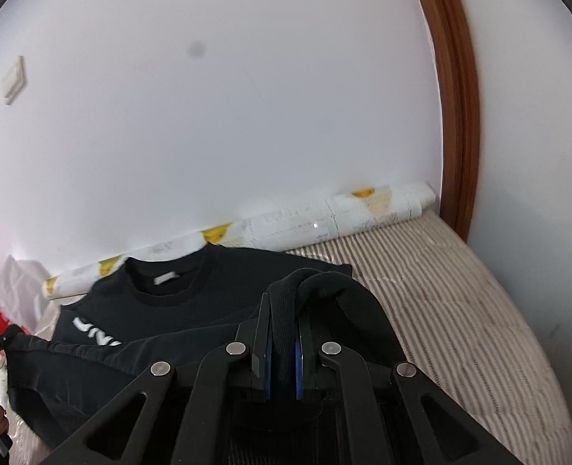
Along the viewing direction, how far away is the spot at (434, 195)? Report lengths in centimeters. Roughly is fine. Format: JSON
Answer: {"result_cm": 34}
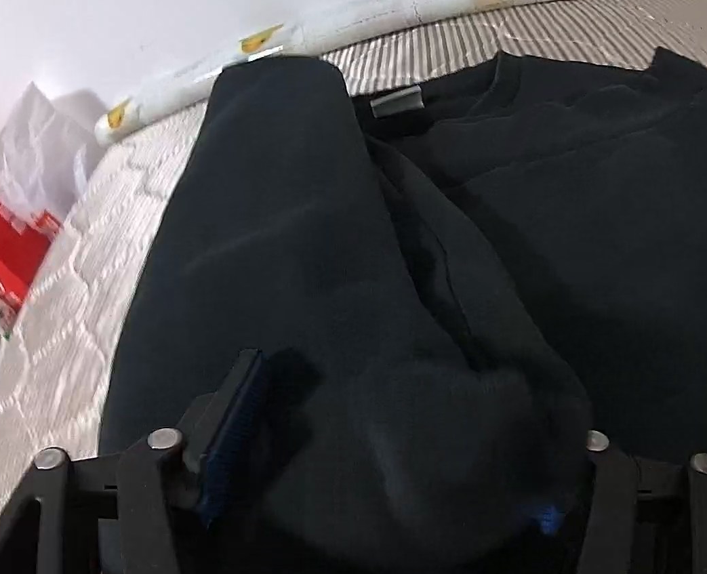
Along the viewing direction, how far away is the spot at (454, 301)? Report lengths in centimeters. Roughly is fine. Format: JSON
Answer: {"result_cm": 13}
